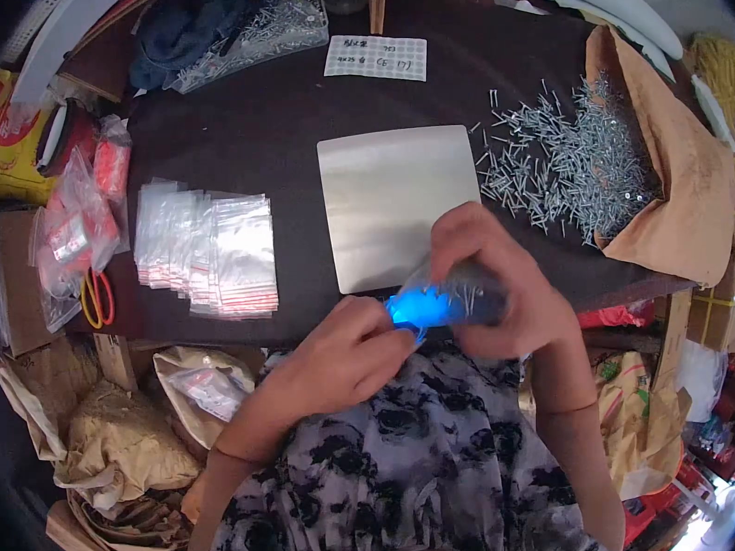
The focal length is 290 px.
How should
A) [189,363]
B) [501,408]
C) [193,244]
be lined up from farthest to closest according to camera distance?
[189,363]
[193,244]
[501,408]

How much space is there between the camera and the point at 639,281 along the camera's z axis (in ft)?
1.022

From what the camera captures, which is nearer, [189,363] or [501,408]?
[501,408]

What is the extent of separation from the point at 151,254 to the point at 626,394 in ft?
3.239

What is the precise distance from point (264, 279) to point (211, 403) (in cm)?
32.6

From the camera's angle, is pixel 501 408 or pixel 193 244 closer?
pixel 501 408

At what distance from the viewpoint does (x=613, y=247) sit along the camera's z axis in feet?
0.928

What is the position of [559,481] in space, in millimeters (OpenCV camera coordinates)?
(160, 177, 153)

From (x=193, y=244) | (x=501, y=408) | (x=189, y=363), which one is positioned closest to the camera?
(x=501, y=408)

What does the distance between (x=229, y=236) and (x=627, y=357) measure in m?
0.846

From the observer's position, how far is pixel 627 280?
1.029ft

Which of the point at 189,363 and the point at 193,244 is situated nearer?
the point at 193,244

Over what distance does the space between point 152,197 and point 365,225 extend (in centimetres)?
35.7

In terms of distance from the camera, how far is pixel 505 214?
0.307m

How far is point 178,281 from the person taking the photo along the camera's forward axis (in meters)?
0.305

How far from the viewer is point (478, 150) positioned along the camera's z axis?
298mm

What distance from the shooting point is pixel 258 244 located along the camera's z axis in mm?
316

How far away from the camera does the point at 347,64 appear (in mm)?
286

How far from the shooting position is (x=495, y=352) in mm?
169

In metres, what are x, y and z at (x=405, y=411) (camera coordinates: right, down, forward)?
(0.039, 0.142, 0.274)

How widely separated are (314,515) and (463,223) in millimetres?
241

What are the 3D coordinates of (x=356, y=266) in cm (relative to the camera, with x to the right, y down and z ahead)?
(-1.9, -1.7, 50.8)

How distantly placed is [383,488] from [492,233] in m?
0.214
